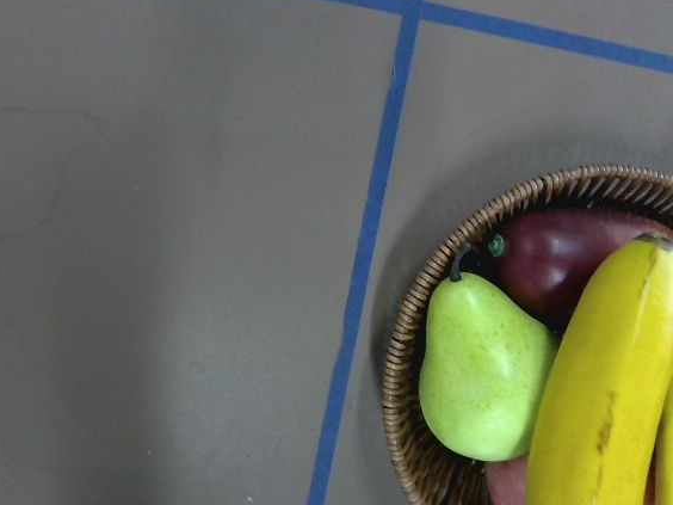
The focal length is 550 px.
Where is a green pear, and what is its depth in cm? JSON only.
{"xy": [488, 356], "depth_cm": 25.3}
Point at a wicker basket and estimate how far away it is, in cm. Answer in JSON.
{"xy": [436, 475], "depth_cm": 30.0}
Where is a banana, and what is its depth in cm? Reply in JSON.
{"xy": [607, 382], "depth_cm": 22.3}
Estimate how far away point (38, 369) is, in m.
0.299
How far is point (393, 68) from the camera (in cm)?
30.6
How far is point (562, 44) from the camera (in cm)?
31.6
